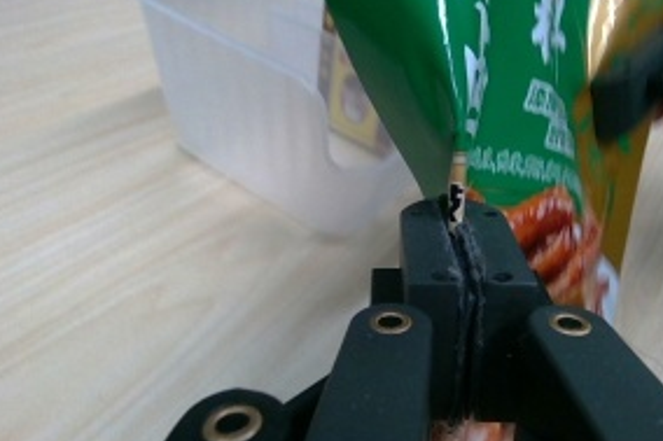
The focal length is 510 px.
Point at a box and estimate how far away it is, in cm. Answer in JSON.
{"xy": [234, 5], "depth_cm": 29.5}
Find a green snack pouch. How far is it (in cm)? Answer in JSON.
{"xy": [484, 17], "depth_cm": 10.8}
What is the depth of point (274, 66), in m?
0.21
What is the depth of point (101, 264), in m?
0.23
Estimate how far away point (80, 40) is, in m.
0.36
